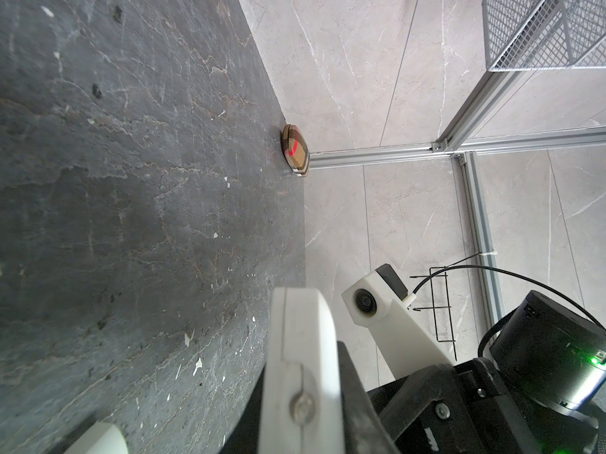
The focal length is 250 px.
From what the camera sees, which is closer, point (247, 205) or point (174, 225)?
point (174, 225)

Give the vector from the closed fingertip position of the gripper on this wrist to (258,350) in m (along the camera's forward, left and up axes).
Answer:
(0.213, 0.054, -0.089)

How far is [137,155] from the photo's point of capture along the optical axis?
0.137 metres

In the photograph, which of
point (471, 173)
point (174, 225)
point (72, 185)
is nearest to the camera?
point (72, 185)

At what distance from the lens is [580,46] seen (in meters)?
0.260

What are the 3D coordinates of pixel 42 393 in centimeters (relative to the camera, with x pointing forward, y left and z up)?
(9.4, 9.1, -5.4)

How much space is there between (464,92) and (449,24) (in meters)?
0.187

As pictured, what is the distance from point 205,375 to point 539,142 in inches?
36.50

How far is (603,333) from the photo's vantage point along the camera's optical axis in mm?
152

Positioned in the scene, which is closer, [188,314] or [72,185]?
[72,185]

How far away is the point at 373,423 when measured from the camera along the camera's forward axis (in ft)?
0.209

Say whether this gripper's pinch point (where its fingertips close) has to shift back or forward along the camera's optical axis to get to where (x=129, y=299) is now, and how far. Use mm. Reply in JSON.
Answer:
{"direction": "forward", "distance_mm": 34}

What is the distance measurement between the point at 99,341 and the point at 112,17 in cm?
14.3

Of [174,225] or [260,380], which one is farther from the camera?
[174,225]

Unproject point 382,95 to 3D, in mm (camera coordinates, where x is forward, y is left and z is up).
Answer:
(512, -165, 256)

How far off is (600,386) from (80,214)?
0.282 m

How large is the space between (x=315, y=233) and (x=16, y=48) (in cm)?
69.0

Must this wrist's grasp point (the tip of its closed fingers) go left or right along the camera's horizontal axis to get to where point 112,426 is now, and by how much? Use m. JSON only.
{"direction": "left", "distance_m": 0.081}

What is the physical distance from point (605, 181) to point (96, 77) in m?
1.051

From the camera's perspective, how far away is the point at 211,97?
0.714 feet

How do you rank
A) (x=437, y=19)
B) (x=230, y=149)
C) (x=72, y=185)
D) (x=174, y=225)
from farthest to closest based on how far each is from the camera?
1. (x=437, y=19)
2. (x=230, y=149)
3. (x=174, y=225)
4. (x=72, y=185)

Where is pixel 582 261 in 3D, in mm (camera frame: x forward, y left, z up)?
(634, -714, -82)

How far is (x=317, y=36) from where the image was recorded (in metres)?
0.376

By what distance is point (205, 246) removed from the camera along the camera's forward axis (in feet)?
0.657

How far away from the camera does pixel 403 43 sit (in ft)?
1.285

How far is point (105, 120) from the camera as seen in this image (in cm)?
11.9

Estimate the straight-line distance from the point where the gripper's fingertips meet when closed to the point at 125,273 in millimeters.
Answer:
98
